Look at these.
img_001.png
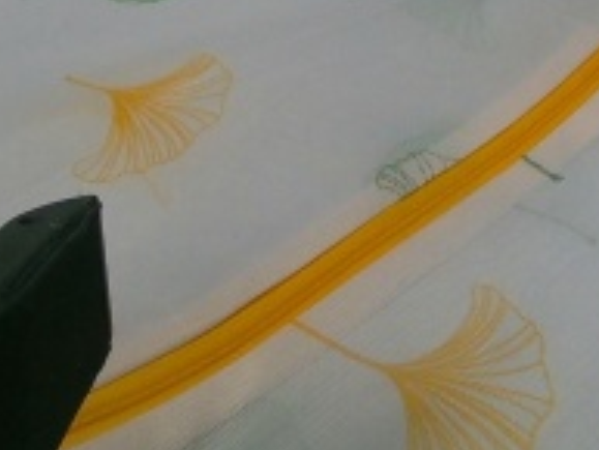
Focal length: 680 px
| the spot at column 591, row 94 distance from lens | 20.0cm. |
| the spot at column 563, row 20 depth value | 22.4cm. |
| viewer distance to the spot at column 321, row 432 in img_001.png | 13.6cm. |
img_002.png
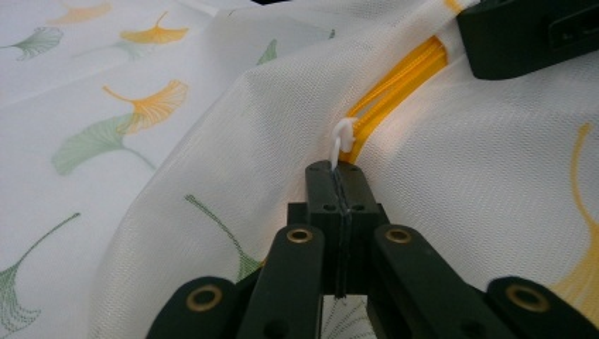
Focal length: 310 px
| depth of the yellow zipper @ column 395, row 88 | 10.6cm. |
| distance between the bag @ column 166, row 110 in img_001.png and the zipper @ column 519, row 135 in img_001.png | 10.4cm. |
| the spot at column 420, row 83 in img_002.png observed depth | 10.8cm. |
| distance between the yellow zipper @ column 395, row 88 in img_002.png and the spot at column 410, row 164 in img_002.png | 2.7cm. |
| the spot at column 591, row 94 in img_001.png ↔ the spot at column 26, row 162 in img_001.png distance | 16.7cm. |
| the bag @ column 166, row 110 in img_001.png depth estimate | 20.3cm. |
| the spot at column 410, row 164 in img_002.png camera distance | 10.3cm. |
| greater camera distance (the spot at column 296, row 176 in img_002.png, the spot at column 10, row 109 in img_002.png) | The spot at column 10, row 109 in img_002.png. |
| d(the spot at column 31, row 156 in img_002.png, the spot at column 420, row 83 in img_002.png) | 19.0cm. |
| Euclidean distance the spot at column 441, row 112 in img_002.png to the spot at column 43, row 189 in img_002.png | 17.8cm. |
